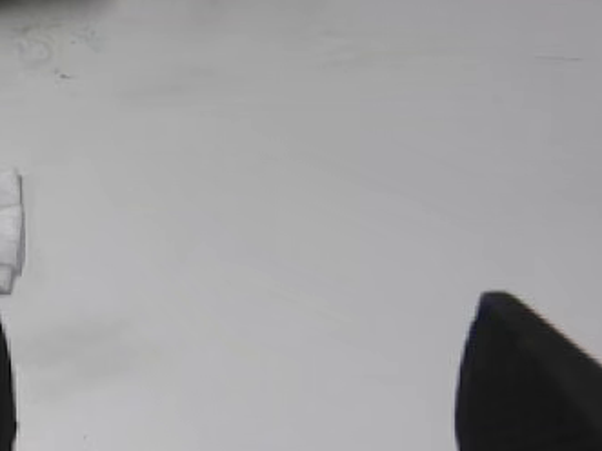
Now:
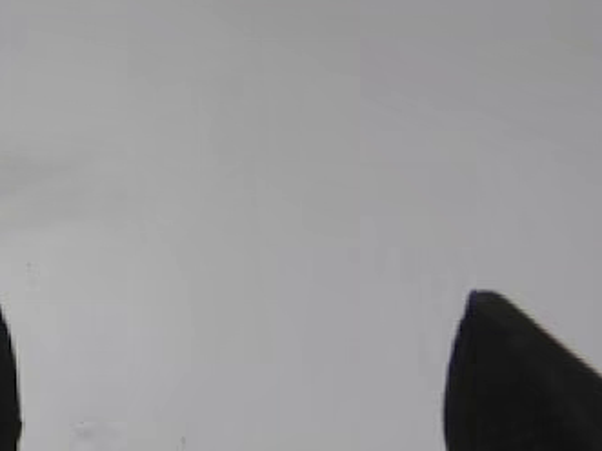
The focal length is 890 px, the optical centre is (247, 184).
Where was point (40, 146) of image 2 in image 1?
[95, 331]
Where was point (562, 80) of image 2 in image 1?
[555, 237]
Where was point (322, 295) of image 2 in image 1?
[360, 444]
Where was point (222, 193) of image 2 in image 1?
[259, 359]
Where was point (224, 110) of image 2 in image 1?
[255, 286]
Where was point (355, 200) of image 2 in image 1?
[381, 355]
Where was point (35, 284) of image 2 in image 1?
out of view
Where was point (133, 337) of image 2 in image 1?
out of view
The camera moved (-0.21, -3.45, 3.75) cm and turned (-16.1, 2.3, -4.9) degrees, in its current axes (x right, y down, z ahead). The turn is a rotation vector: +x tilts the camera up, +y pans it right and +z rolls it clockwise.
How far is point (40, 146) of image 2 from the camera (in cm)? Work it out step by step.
Match in image 1: (95, 331)
Lens distortion: small
Corrected for the turn = (95, 331) rotated by (16.1, -2.3, 4.9) degrees = (57, 64)
Disparity in y = 64 − 146 = -82 px
Pixels from centre = 64 − 184 = -120 px
Depth = (focal length × move down − pixels from centre × move ahead) ÷ disparity = (890 × (-3.45) − (-120) × 3.75) ÷ (-82) = (-3070.5 − (-450)) ÷ (-82) = -2620.5 ÷ (-82) = 32.0 cm
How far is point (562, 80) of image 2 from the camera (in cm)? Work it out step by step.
Match in image 1: (555, 237)
Lens distortion: small
Corrected for the turn = (555, 237) rotated by (16.1, -2.3, 4.9) degrees = (526, 10)
Disparity in y = 10 − 80 = -70 px
Pixels from centre = 10 − 184 = -174 px
Depth = (focal length × move down − pixels from centre × move ahead) ÷ disparity = (890 × (-3.45) − (-174) × 3.75) ÷ (-70) = (-3070.5 − (-652.5)) ÷ (-70) = -2418 ÷ (-70) = 34.5 cm
